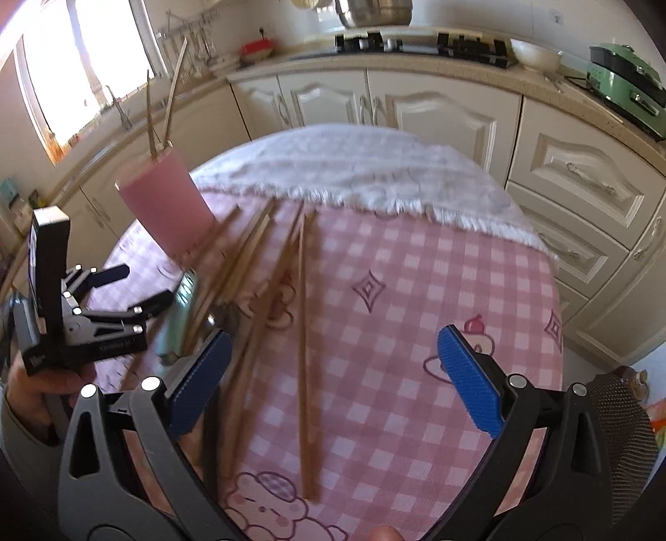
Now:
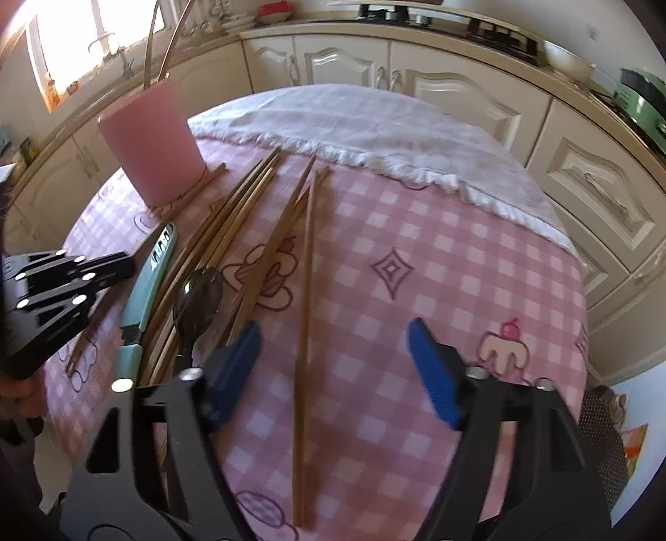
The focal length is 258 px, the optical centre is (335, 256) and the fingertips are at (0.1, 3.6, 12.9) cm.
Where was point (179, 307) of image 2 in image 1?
[206, 335]
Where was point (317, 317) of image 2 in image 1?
[312, 331]
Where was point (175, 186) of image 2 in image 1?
[190, 237]
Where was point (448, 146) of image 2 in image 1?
[417, 173]
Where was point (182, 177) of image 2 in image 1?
[195, 228]
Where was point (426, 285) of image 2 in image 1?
[397, 297]
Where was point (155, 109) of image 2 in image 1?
[166, 175]
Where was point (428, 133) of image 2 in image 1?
[400, 163]
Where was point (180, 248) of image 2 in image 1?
[202, 289]
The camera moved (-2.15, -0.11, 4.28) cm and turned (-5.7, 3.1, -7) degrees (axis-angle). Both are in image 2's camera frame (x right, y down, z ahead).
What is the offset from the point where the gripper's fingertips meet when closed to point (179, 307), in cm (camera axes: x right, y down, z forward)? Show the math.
In image 1: (206, 335)
Lens distortion: too large to triangulate
Depth by eye ~ 13.7 cm
Right of the camera ~ -9.7 cm
Down from the camera ~ 3.2 cm
From the fingertips = (right, down, depth) - fingertips = (-9.7, 3.2, 13.7) - (0.1, 3.6, 12.9) = (-9.8, -0.4, 0.8) cm
Between the fingers? no
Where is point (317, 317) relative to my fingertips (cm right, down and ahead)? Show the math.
In image 1: (312, 331)
Lens distortion: small
With the camera's turn undone = (312, 331) rotated by (5.7, -3.1, 7) degrees = (291, 300)
Disparity in x = 291 - 317 = -26 px
Pixels from centre = 291 - 335 = -44 px
Depth = (focal length * move right - pixels from centre * move ahead) / disparity = (258 * (-2.15) - (-44) * 4.28) / (-26) = (-554.7 - (-188.32)) / (-26) = -366.38 / (-26) = 14.1 cm
Right of the camera = (x - centre x) * depth / focal length = (317 - 335) * 14.1 / 258 = -1.0 cm
Down from the camera = (y - centre y) * depth / focal length = (317 - 256) * 14.1 / 258 = 3.3 cm
From the fingertips = (right, down, depth) - fingertips = (-1.0, 3.3, 14.1) - (0.1, 3.6, 12.9) = (-1.1, -0.3, 1.2) cm
Between the fingers? maybe
